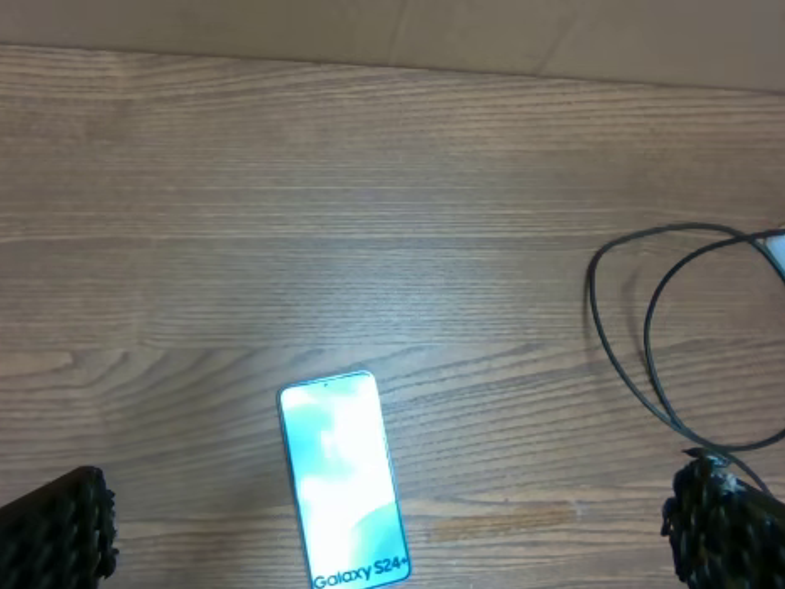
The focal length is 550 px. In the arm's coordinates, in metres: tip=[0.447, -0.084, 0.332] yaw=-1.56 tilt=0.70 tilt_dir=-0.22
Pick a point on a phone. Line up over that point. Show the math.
Phone: pixel (331, 409)
Spot straight below the gripper: (291, 442)
Error right in the picture ≈ 0.029 m
Error up in the picture ≈ 0.025 m
Picture right, in the arm's axes = (cos(yaw), sin(yaw)) = (cos(-1.56), sin(-1.56)) = (0.011, -1.000)
Picture up, in the arm's axes = (-sin(yaw), cos(yaw)) = (1.000, 0.011)
Move = error right · picture right + error up · picture up = 0.029 · (0.011, -1.000) + 0.025 · (1.000, 0.011) = (0.025, -0.029) m
Target = tip + move = (0.447, -0.084) + (0.025, -0.029) = (0.472, -0.113) m
Distance to move = √(0.025² + (-0.029)²) = 0.038 m
Lined up already (within 0.02 m)? 0.038 ≥ 0.02, so no
